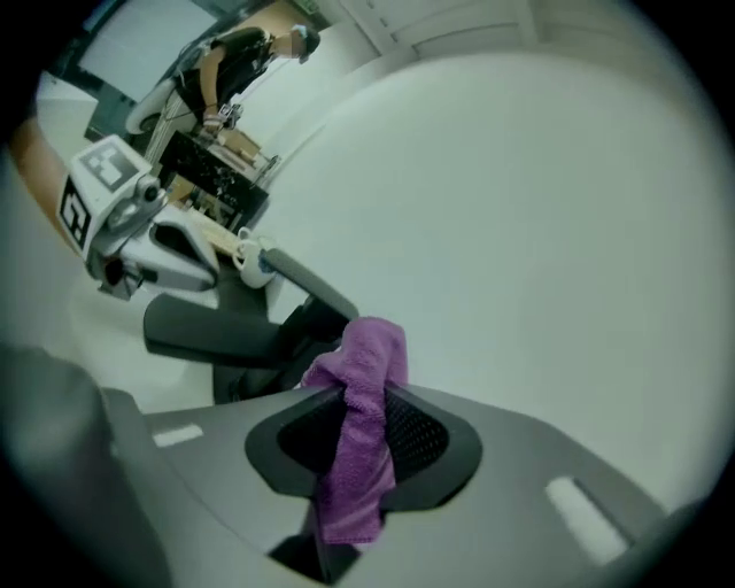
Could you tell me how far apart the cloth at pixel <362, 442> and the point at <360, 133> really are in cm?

Roughly 68.2 centimetres.

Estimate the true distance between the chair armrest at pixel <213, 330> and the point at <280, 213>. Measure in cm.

Roughly 53.4 centimetres.

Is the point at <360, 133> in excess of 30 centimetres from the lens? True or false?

True.

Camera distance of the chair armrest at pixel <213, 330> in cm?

Roughly 10.0 centimetres.

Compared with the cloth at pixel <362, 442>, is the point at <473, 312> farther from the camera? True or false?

True.

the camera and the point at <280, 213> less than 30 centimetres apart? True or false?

False.

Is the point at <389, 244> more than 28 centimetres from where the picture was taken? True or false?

False.

